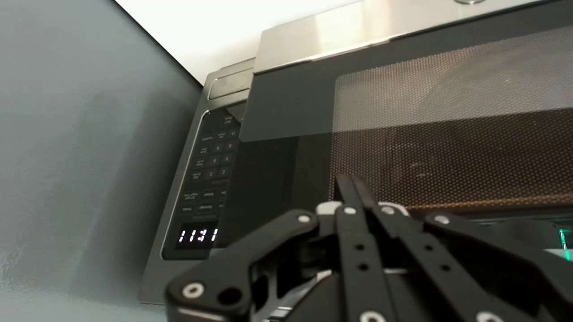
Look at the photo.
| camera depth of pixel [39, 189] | 12.5 in |
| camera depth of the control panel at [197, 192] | 13.0 in |
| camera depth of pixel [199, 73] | 18.6 in |
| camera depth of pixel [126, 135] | 15.7 in |
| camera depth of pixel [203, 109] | 15.7 in |
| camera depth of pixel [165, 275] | 11.6 in |
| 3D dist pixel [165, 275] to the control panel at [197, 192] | 3.2 in |
